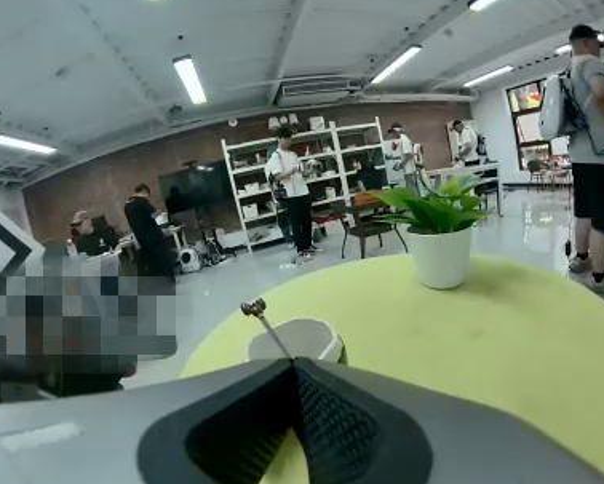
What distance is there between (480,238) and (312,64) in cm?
331.9

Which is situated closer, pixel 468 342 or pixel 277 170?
pixel 468 342

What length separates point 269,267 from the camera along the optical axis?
2.936m

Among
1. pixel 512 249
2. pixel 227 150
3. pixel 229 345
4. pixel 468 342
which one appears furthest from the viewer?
pixel 227 150

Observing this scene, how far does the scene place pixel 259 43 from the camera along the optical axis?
7.990 ft

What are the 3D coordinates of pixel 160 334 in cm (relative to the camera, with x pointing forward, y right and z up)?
(15.9, -10.6, -7.0)

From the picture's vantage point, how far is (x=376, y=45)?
9.269ft

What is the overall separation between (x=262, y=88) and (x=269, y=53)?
41.30 inches

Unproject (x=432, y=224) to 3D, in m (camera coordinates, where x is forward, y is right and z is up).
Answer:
(0.367, 0.212, 0.028)

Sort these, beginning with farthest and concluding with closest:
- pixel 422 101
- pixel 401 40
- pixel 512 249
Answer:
pixel 422 101, pixel 401 40, pixel 512 249

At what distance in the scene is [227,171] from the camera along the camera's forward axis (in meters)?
3.990

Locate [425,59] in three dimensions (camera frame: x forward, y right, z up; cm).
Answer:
(315.8, 204.1, 297.0)

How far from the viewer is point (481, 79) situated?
326.3cm

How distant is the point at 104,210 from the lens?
3811 mm

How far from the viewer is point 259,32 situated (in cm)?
221.0

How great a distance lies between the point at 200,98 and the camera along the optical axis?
278.1 cm

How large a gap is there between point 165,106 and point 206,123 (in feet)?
2.618

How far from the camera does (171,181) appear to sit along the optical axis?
3899mm

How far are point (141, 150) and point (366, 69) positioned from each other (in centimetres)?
428.1

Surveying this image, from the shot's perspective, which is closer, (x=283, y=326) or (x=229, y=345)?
(x=283, y=326)

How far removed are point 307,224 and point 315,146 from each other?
196.2 cm

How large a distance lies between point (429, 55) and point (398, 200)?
4269mm

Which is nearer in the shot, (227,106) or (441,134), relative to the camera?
(227,106)
